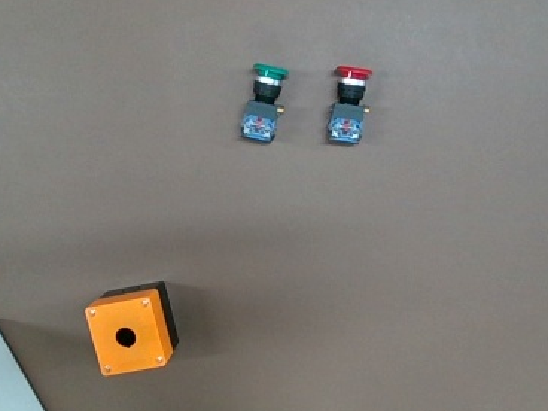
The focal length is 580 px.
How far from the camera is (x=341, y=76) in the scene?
0.622m

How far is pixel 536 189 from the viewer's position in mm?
623

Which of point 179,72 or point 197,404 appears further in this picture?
point 197,404

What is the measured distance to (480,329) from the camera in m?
0.651

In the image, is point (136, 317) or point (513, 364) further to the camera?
point (513, 364)

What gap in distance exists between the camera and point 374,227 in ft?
2.106

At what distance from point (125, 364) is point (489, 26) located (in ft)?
1.730

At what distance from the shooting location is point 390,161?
24.80 inches

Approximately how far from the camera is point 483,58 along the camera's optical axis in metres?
0.608

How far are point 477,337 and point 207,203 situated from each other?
345 millimetres

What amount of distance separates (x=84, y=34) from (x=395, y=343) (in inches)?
19.27

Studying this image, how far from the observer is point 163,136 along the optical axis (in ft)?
2.114

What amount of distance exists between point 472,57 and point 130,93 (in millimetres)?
372

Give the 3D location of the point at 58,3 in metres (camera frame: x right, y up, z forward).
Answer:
(-0.232, 0.218, 0.632)

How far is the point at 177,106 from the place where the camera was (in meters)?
0.639

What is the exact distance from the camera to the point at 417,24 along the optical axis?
0.608 m

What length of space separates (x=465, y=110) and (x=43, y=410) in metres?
0.606

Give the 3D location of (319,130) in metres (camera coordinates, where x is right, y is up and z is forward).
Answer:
(0.050, 0.082, 0.631)

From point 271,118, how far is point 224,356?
0.932ft

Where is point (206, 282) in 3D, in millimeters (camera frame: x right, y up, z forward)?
(-78, -89, 665)
